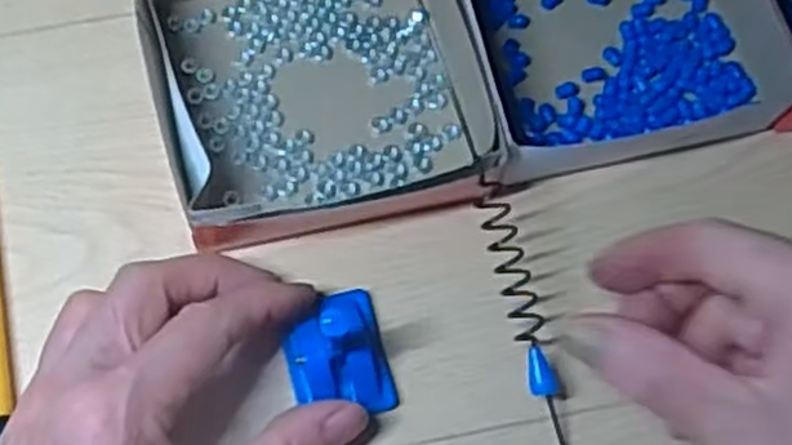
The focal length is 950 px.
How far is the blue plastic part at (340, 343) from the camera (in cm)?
33.9
